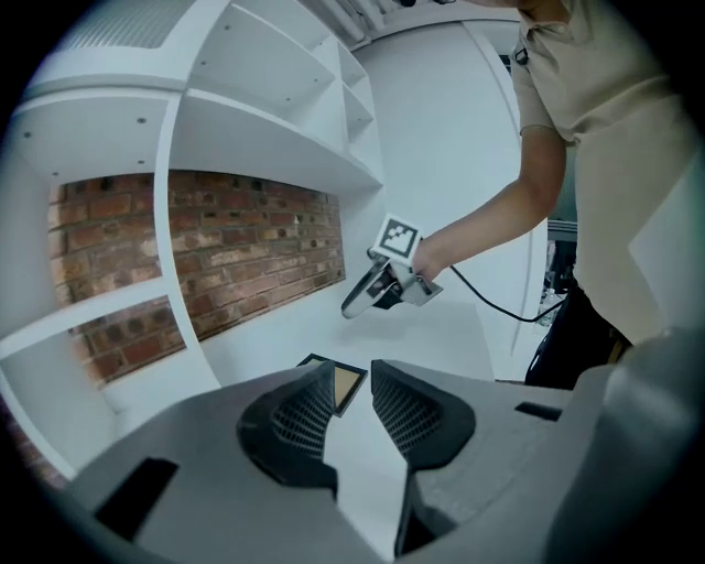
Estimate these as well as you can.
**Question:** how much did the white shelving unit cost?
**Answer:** I can't tell the shelving's price from a photo.

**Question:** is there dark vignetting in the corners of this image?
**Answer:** Yes, all the corners are black

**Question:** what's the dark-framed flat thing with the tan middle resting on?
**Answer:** A white surface

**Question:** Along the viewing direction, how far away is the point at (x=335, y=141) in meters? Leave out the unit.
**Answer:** 0.372

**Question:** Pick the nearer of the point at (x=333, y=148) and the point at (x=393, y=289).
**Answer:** point at (x=393, y=289)

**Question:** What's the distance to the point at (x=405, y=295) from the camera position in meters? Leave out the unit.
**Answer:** 0.286

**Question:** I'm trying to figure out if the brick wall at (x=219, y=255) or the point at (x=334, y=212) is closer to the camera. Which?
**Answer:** brick wall at (x=219, y=255)

